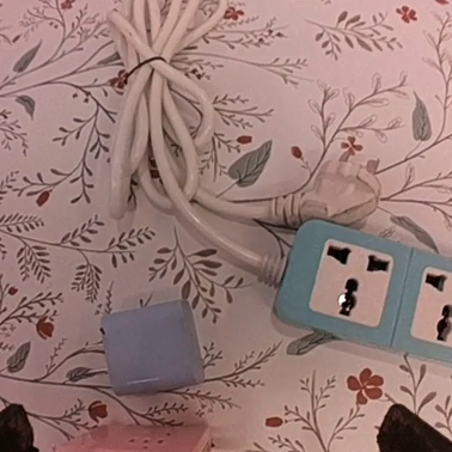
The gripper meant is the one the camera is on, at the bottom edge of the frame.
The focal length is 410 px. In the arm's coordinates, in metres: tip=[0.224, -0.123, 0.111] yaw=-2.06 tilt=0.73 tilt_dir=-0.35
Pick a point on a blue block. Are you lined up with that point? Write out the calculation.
Blue block: pixel (153, 356)
Where the gripper would land if lowered straight down: (232, 389)
Gap right in the picture ≈ -0.034 m
Gap up in the picture ≈ 0.017 m
Picture right, in the arm's axes = (cos(yaw), sin(yaw)) = (cos(-2.06), sin(-2.06)) = (-0.470, -0.883)
Picture up, in the arm's axes = (-sin(yaw), cos(yaw)) = (0.883, -0.470)
Move = gap right × picture right + gap up × picture up = -0.034 × (-0.470, -0.883) + 0.017 × (0.883, -0.470) = (0.031, 0.022) m
Goal = tip + move = (0.224, -0.123) + (0.031, 0.022) = (0.255, -0.101) m
Length of the move = √(0.031² + 0.022²) = 0.038 m
Lined up (within 0.02 m)? 0.038 ≥ 0.02, so no
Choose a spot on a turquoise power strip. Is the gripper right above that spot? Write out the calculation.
Turquoise power strip: pixel (358, 286)
Where the gripper would land if lowered straight down: (232, 389)
Gap right in the picture ≈ 0.059 m
Gap up in the picture ≈ 0.047 m
Picture right, in the arm's axes = (cos(yaw), sin(yaw)) = (cos(-2.06), sin(-2.06)) = (-0.470, -0.883)
Picture up, in the arm's axes = (-sin(yaw), cos(yaw)) = (0.883, -0.470)
Move = gap right × picture right + gap up × picture up = 0.059 × (-0.470, -0.883) + 0.047 × (0.883, -0.470) = (0.014, -0.074) m
Goal = tip + move = (0.224, -0.123) + (0.014, -0.074) = (0.238, -0.197) m
Length of the move = √(0.014² + (-0.074)²) = 0.075 m
Lined up (within 0.02 m)? 0.075 ≥ 0.02, so no
